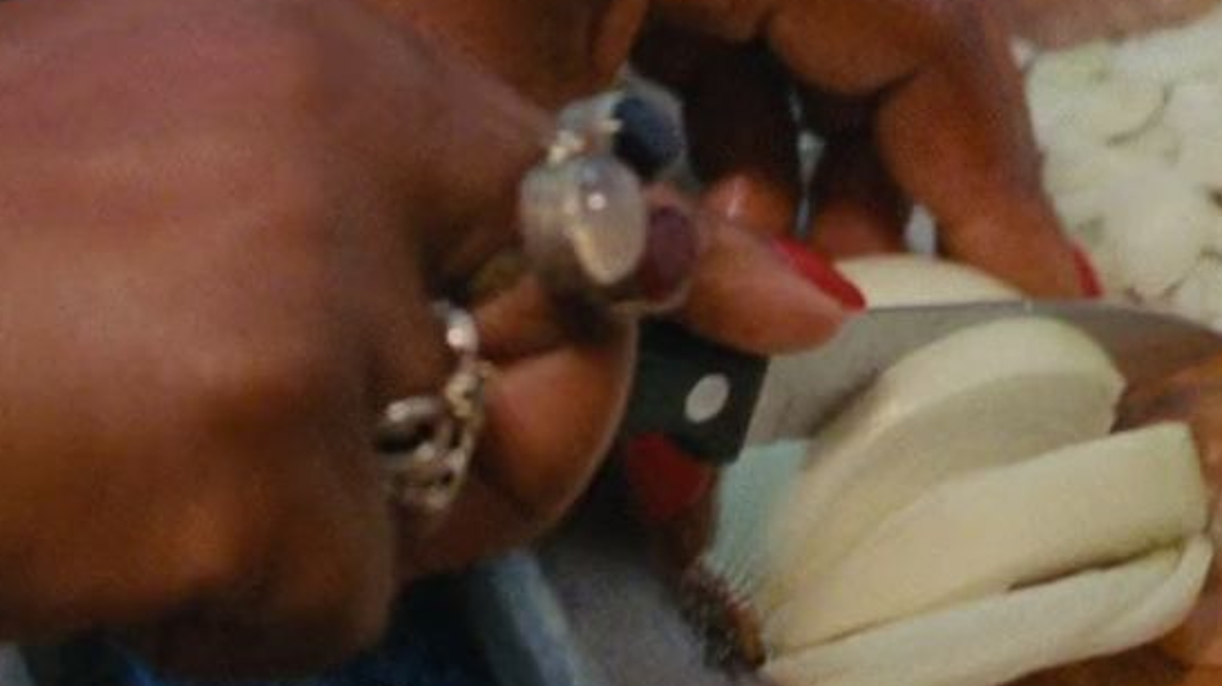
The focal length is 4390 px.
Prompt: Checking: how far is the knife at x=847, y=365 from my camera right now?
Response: 63.9 cm.

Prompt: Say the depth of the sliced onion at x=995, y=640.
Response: 62.8 cm.

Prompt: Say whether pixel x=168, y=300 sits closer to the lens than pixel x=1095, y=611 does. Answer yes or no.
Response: Yes.

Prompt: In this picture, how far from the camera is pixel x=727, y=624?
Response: 64.8 cm.

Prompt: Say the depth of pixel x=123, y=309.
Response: 51.6 cm.

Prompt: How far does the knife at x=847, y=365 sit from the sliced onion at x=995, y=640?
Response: 4.5 cm.

